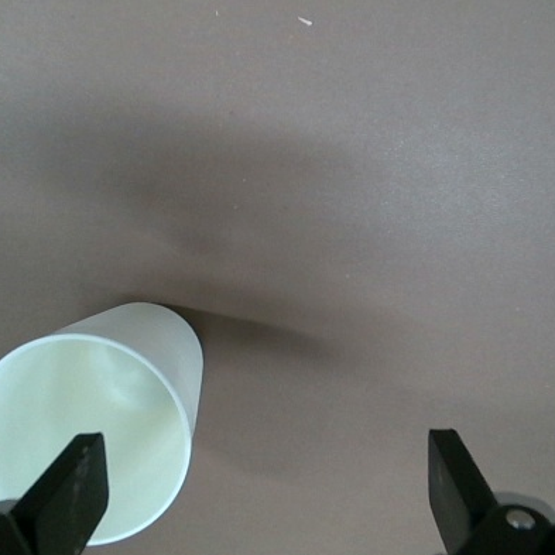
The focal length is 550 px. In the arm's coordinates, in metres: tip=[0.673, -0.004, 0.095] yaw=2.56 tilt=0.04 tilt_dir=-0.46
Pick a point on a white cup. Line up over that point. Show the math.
White cup: pixel (116, 374)
Going straight down, the gripper lands at: (285, 340)
Error right in the picture ≈ -0.082 m
Error up in the picture ≈ -0.017 m
Picture right, in the arm's axes = (cos(yaw), sin(yaw)) = (cos(2.56), sin(2.56)) = (-0.836, 0.549)
Picture up, in the arm's axes = (-sin(yaw), cos(yaw)) = (-0.549, -0.836)
Move = error right × picture right + error up × picture up = -0.082 × (-0.836, 0.549) + (-0.017) × (-0.549, -0.836) = (0.078, -0.031) m
Goal = tip + move = (0.673, -0.004) + (0.078, -0.031) = (0.751, -0.035) m
Length of the move = √(0.078² + (-0.031)²) = 0.084 m
Lined up before the move (within 0.02 m)? 0.084 ≥ 0.02, so no
